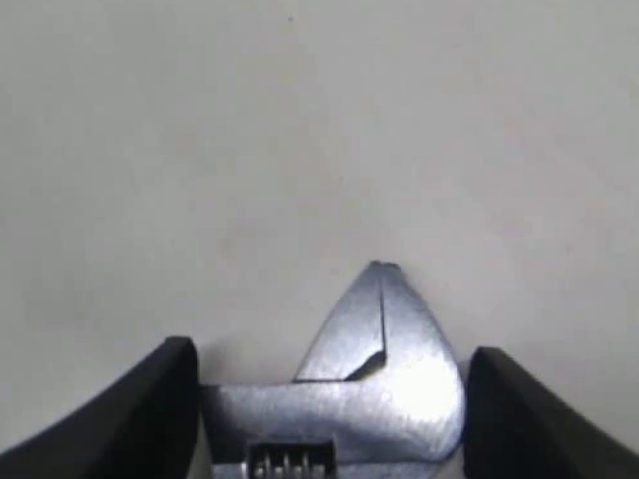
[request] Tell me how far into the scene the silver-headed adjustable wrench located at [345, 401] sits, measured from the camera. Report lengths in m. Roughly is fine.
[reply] 0.10 m
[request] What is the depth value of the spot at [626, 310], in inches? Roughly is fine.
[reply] 5 in
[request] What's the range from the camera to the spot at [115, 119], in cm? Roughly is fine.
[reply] 14 cm
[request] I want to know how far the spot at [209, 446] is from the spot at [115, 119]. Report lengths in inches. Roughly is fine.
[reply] 3 in
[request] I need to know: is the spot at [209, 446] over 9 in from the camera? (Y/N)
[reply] N
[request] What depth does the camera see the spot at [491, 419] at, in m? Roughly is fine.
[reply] 0.11 m
